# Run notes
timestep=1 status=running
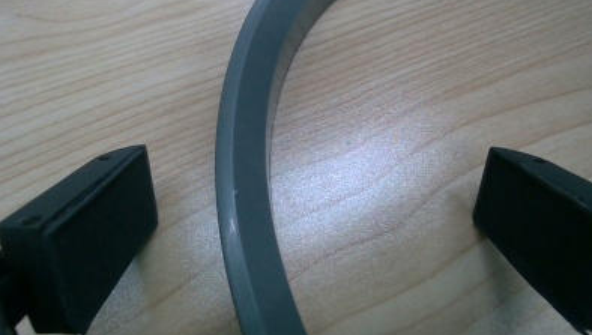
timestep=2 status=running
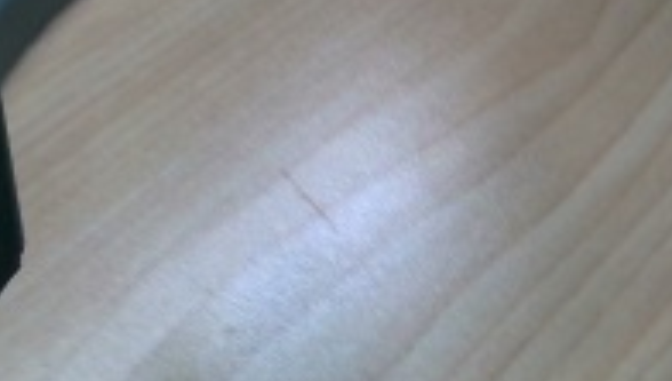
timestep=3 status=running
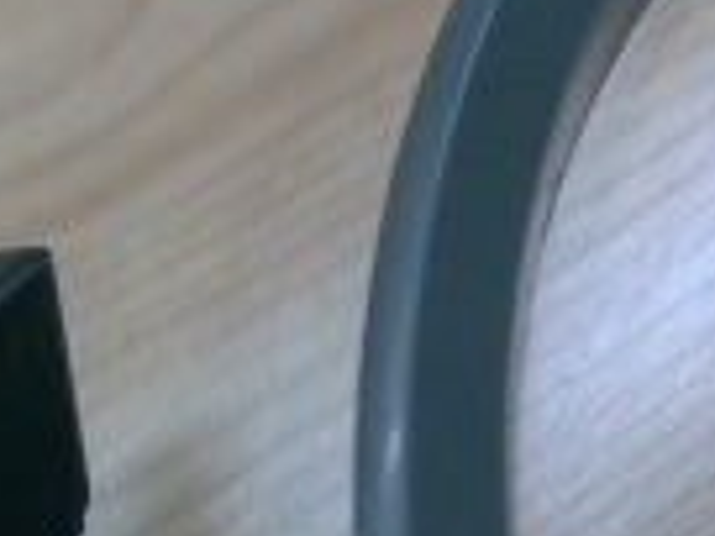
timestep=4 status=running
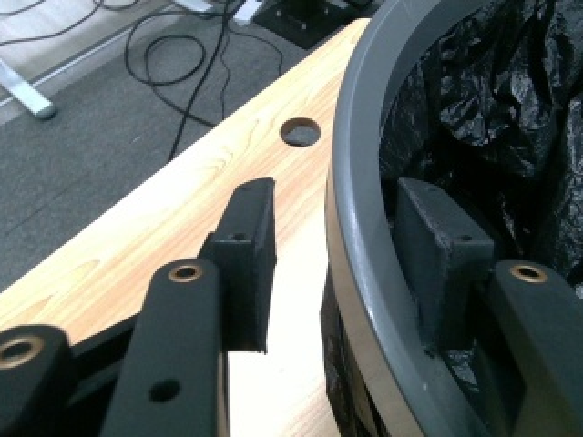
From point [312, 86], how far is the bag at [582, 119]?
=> 0.389 m.
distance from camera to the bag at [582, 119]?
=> 0.165 m.
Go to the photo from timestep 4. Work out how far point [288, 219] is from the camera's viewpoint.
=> 0.413 m.
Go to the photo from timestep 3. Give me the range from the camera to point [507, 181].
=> 0.101 m.
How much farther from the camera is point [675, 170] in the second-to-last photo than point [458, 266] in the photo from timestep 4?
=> 0.050 m.
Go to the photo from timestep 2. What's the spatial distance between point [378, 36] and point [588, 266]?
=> 0.068 m.
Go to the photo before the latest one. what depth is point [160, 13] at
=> 0.138 m.
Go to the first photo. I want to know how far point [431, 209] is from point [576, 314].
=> 0.041 m.
